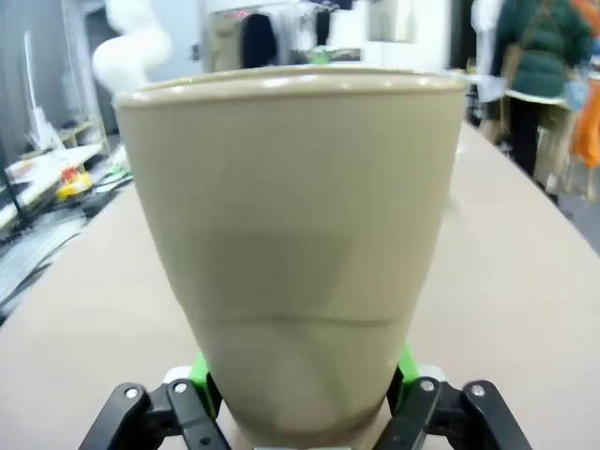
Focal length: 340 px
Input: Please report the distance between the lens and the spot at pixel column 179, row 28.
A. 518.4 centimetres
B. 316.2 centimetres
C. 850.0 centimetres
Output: B
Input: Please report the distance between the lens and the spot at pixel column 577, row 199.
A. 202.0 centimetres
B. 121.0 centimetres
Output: A
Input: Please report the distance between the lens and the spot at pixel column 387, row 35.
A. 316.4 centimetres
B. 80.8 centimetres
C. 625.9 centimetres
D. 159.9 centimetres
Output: A
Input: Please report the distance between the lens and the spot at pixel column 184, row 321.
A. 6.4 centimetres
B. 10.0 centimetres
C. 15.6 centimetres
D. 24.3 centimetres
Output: D
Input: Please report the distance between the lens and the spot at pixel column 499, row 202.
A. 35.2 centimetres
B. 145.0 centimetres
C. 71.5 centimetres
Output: A
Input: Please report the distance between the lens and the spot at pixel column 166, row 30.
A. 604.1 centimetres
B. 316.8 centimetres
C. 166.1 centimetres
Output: B
